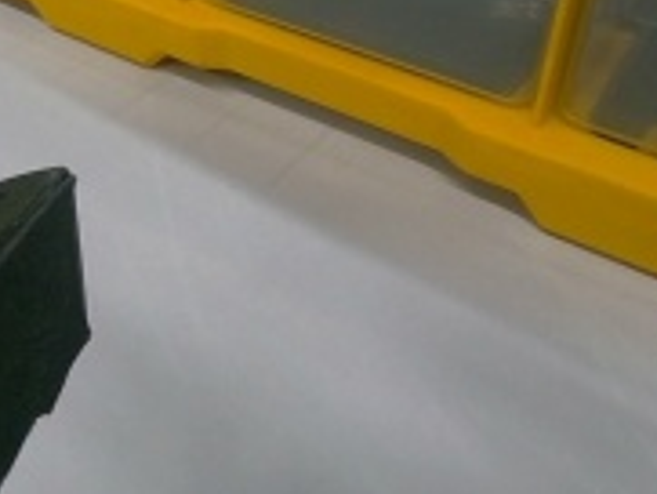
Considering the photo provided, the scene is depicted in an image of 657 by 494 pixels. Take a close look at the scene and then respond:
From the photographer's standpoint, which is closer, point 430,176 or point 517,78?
point 517,78

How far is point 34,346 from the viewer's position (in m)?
0.088

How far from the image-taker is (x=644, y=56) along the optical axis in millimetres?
182

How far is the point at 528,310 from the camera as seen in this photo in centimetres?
19.7

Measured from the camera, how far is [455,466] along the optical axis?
16.5 centimetres

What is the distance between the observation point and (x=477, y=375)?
18.2cm

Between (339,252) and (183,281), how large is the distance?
1.62 inches

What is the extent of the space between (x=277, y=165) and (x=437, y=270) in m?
0.060

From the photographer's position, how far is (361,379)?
18.0 cm

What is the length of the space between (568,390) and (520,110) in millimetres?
74

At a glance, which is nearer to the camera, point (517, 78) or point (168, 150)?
point (517, 78)

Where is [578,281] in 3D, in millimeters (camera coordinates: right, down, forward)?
(64, 9, 204)

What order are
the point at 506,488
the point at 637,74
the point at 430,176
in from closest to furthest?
the point at 506,488, the point at 637,74, the point at 430,176

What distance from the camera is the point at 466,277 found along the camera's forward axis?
8.00 inches

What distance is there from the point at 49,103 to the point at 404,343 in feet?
0.468

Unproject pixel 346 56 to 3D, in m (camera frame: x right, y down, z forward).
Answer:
(0.005, -0.056, 0.228)

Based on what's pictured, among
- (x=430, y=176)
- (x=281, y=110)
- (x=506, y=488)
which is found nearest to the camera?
(x=506, y=488)

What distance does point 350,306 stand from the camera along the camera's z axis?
0.195 metres

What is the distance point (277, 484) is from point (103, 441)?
37 mm

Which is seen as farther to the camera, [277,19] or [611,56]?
[277,19]

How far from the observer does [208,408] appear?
172 millimetres

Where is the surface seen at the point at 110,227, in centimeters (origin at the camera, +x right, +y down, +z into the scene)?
(-5.8, -0.6, 21.2)

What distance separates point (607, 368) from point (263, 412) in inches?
3.13
